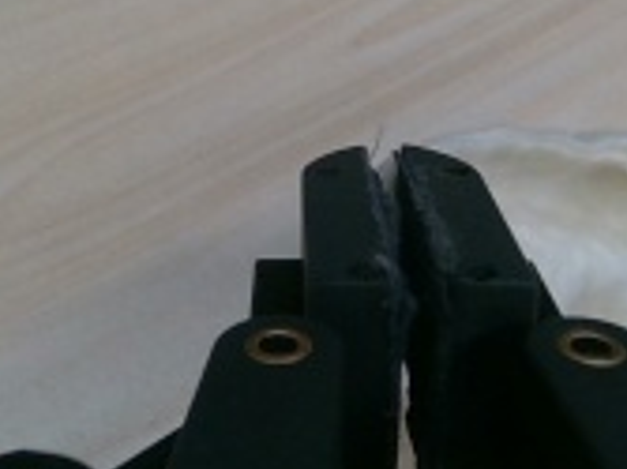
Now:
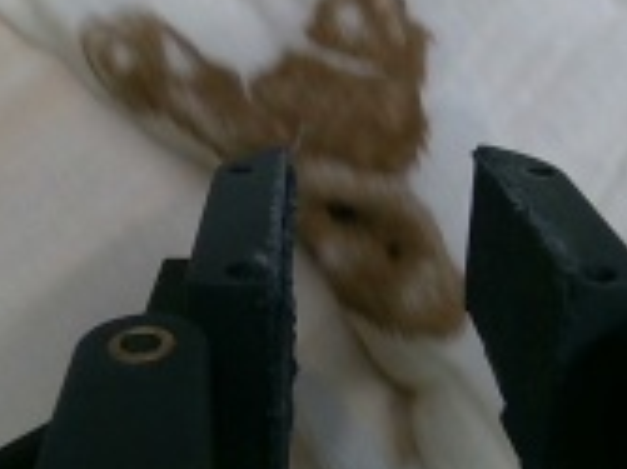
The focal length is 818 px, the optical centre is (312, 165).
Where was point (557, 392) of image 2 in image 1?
on the gripper
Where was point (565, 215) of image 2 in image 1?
on the gripper
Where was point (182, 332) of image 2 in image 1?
on the gripper
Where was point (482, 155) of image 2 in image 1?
on the gripper
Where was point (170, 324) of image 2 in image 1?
on the gripper
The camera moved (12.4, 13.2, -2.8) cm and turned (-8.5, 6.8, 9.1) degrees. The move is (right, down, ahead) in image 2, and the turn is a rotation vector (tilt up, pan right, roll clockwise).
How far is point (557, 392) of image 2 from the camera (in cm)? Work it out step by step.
Match in image 1: it moves with the camera, so can't triangulate
Depth by eye ≈ 7.7 cm
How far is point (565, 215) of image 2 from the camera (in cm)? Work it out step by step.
Match in image 1: it moves with the camera, so can't triangulate
Depth by eye ≈ 8.6 cm
